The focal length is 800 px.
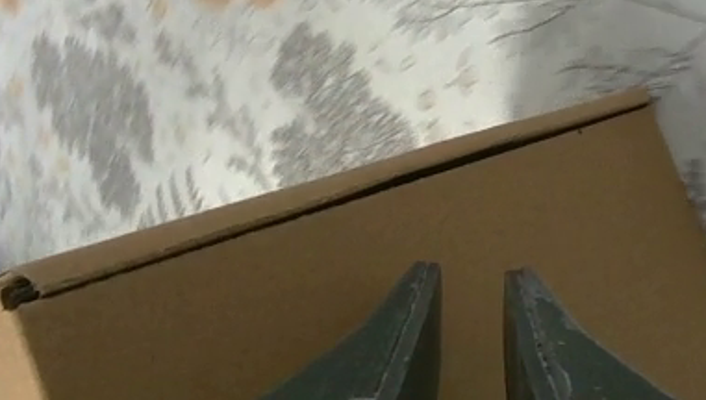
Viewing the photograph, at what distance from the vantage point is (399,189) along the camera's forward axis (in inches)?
6.78

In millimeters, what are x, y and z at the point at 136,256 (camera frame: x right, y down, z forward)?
(-36, 9, 143)

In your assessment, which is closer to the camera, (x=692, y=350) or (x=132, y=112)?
(x=692, y=350)

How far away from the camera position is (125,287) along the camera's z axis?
0.14 meters

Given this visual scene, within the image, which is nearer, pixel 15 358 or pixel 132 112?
pixel 15 358

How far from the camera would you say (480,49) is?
0.28m

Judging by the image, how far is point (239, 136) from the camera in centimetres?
39.9

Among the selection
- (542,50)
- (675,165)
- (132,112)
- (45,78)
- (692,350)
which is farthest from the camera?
(45,78)

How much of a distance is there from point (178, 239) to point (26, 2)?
0.46 meters

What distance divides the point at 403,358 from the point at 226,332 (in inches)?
2.35

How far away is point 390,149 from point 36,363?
207 mm

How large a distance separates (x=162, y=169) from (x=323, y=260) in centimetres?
32.2

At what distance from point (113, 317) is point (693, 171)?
0.545 ft

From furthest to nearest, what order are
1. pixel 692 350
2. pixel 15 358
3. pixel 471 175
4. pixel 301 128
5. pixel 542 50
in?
pixel 301 128 → pixel 542 50 → pixel 692 350 → pixel 471 175 → pixel 15 358

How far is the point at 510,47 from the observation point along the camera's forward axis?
0.27m

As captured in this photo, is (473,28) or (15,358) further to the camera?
(473,28)

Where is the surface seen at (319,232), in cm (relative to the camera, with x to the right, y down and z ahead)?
(-0.6, 0.6, 16.1)

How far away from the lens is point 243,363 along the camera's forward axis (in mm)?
148

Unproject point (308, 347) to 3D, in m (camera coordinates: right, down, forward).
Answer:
(-0.008, 0.028, 0.155)

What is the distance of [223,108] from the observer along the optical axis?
404 millimetres

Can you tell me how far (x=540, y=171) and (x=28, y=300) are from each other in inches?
4.59

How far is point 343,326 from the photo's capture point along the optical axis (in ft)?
0.52

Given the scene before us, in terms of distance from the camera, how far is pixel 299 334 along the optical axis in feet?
0.51
